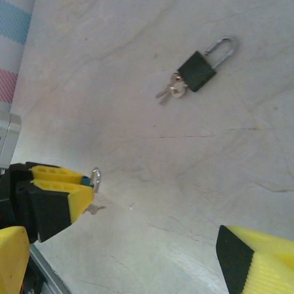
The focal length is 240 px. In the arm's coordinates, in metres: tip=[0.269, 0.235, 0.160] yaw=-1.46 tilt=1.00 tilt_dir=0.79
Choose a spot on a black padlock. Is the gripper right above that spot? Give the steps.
Black padlock: pixel (196, 70)
Where the gripper would land: (250, 222)
Error right in the image ≈ -0.026 m
Error up in the image ≈ 0.145 m
Image right, in the arm's axes = (cos(yaw), sin(yaw)) = (cos(-1.46), sin(-1.46)) = (0.111, -0.994)
Image up, in the arm's axes = (-sin(yaw), cos(yaw)) = (0.994, 0.111)
Move = error right × image right + error up × image up = -0.026 × (0.111, -0.994) + 0.145 × (0.994, 0.111) = (0.141, 0.042) m
Goal = tip + move = (0.269, 0.235) + (0.141, 0.042) = (0.410, 0.277) m
Length of the move = √(0.141² + 0.042²) = 0.147 m
Lined up (within 0.02 m)? 0.147 ≥ 0.02, so no
